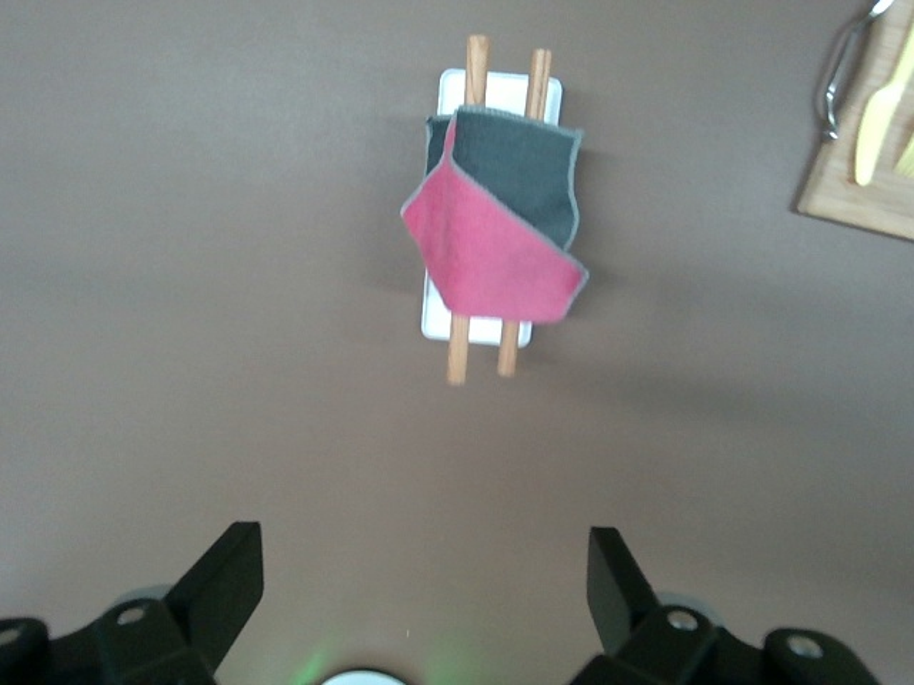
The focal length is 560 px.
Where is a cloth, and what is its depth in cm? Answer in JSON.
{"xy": [490, 217], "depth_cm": 38.0}
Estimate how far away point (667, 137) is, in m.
0.49
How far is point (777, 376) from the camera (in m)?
0.55
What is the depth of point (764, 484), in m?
0.58
